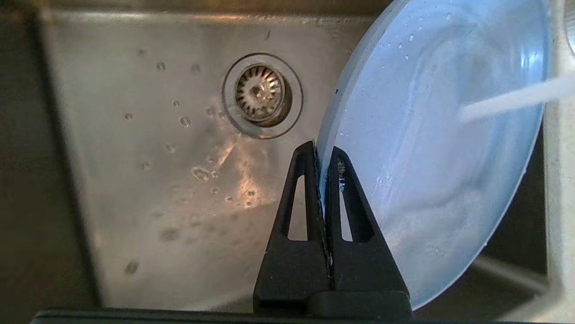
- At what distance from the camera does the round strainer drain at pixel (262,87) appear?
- Relative to the camera, the round strainer drain at pixel (262,87) sits at a depth of 0.379 m.
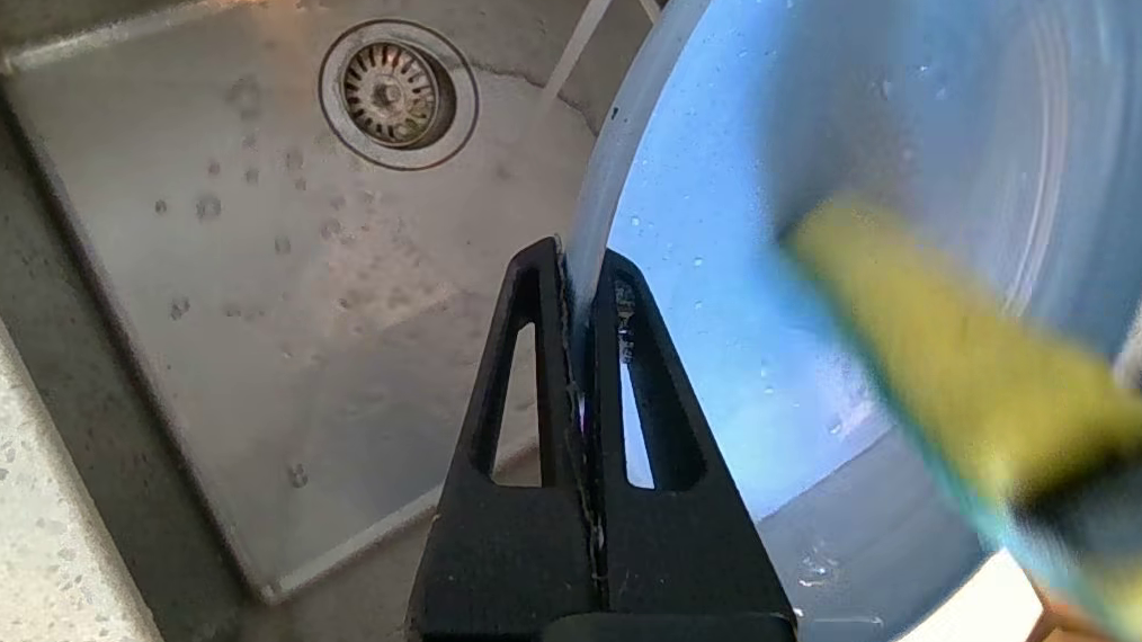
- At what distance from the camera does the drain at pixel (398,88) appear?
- Relative to the camera, the drain at pixel (398,88) sits at a depth of 0.520 m.
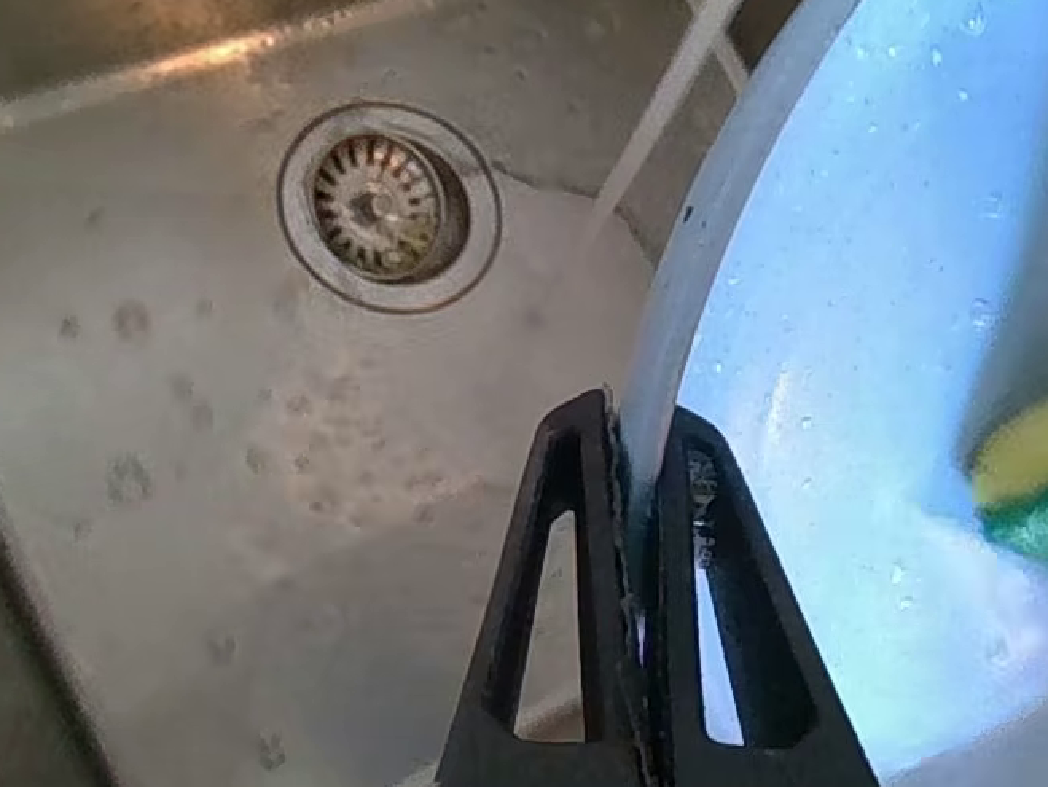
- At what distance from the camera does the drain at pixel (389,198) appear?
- Relative to the camera, the drain at pixel (389,198) sits at a depth of 0.525 m.
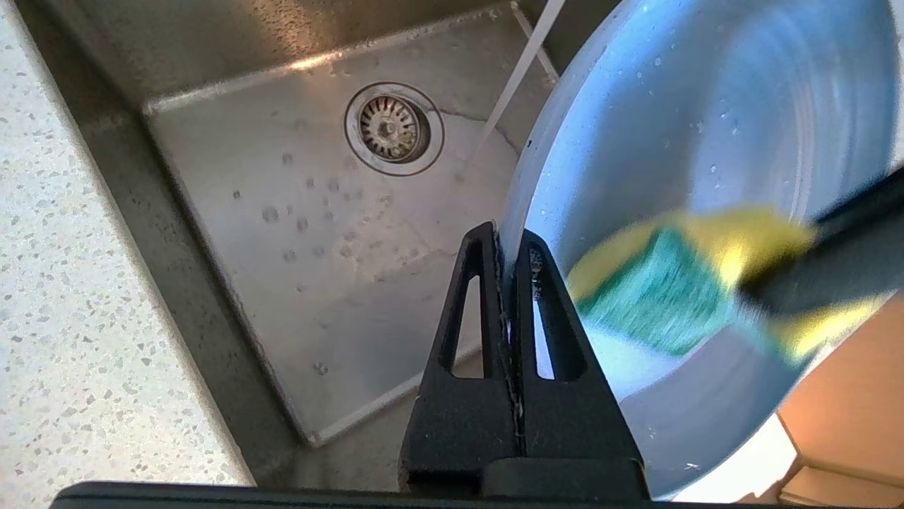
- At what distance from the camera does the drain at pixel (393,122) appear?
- Relative to the camera, the drain at pixel (393,122) sits at a depth of 0.521 m.
